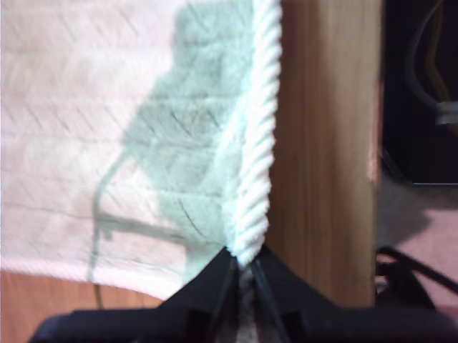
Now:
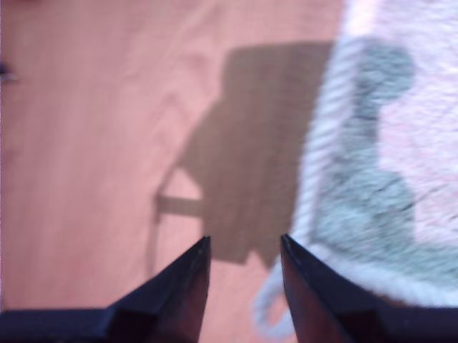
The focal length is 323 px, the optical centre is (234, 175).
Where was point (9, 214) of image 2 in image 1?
out of view
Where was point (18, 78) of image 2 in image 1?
out of view
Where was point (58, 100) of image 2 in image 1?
out of view
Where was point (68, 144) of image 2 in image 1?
out of view
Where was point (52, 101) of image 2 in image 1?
out of view
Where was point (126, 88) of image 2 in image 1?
out of view
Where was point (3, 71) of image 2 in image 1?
out of view
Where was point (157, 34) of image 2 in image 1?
out of view
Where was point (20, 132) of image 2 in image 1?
out of view
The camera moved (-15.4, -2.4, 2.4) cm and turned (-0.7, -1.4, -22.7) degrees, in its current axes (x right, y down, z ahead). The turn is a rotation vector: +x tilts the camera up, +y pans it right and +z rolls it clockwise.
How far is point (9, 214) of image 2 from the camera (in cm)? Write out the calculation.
Match in image 1: out of view, so can't triangulate
Depth ≈ 29.0 cm
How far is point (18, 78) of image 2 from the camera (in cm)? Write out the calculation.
Match in image 1: out of view, so can't triangulate
Depth ≈ 27.3 cm
